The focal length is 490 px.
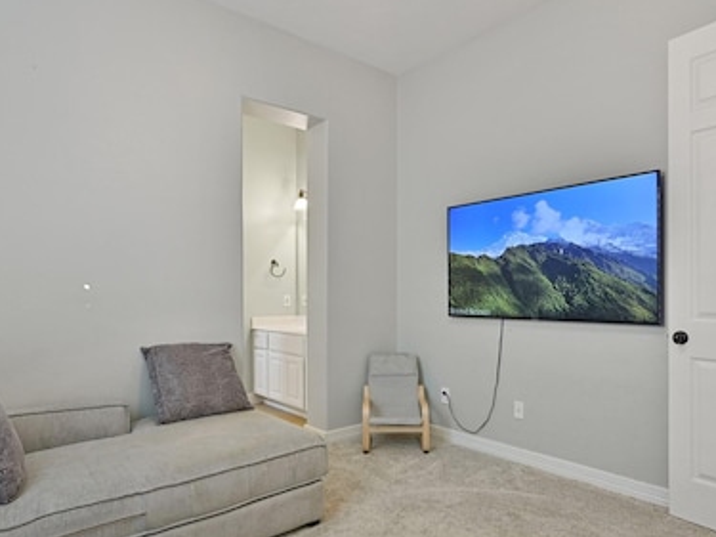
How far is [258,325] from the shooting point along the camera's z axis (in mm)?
4968

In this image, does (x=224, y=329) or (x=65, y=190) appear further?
(x=224, y=329)

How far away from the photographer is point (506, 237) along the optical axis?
11.1 feet

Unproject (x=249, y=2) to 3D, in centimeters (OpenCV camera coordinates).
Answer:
(-70, -171, 330)

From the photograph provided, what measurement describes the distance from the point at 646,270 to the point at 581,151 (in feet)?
2.79

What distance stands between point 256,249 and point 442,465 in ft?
9.91

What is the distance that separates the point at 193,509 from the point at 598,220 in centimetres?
258

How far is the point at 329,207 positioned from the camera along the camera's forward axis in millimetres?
3873

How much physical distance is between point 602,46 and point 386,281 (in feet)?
7.32

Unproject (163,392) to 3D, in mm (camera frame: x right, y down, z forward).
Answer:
(-1100, 708, 2768)

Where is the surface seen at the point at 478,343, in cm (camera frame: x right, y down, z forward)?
(89, 55, 361)

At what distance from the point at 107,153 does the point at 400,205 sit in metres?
2.28

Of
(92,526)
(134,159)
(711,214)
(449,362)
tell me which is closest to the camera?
(92,526)

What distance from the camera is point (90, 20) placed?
9.33 feet

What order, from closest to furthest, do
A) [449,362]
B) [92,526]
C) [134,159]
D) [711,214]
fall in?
[92,526] < [711,214] < [134,159] < [449,362]

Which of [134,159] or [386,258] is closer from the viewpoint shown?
[134,159]

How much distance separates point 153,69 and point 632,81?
9.22 ft

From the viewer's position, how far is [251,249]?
524 cm

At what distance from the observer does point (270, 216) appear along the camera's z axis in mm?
5391

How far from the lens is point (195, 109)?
10.5 feet

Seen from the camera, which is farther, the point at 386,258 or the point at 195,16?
the point at 386,258

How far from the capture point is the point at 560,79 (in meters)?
3.21

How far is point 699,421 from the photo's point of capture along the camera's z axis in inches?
94.2
